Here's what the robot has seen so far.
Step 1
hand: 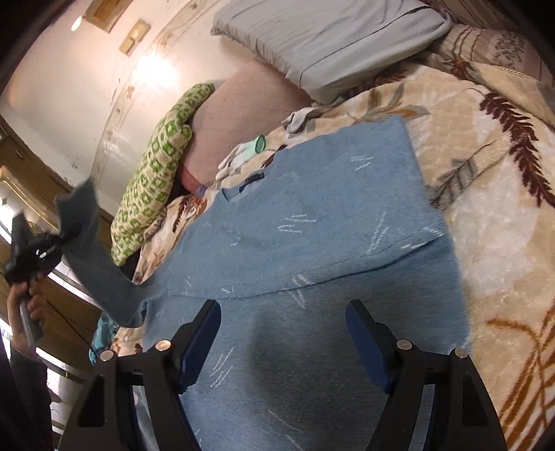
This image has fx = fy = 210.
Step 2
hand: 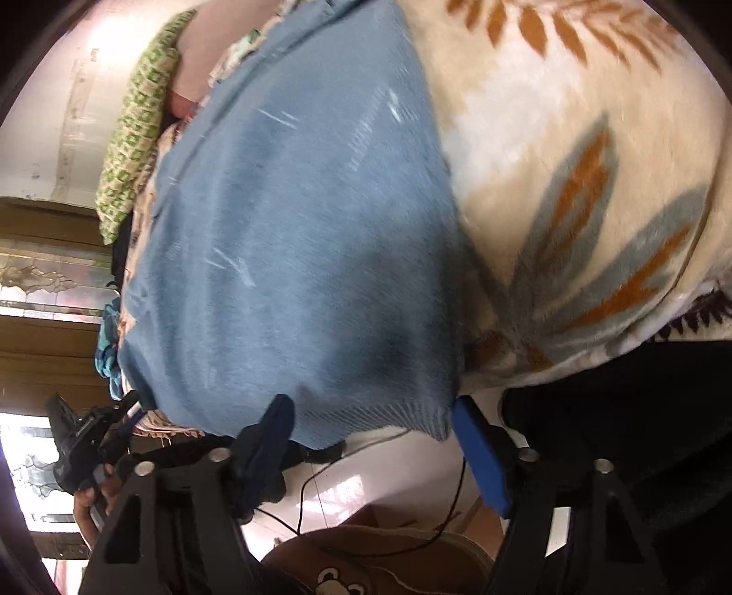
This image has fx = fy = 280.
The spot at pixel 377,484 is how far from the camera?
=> 0.600 m
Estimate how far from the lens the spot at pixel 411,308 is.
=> 0.091 m
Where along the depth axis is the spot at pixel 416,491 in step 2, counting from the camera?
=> 0.545 m
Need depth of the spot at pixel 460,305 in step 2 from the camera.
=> 0.087 m
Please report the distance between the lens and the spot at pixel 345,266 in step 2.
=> 0.099 m
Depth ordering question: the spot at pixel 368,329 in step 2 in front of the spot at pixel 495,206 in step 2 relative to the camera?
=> no
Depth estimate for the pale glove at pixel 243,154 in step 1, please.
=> 0.485 m
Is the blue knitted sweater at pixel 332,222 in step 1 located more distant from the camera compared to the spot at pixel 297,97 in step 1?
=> no
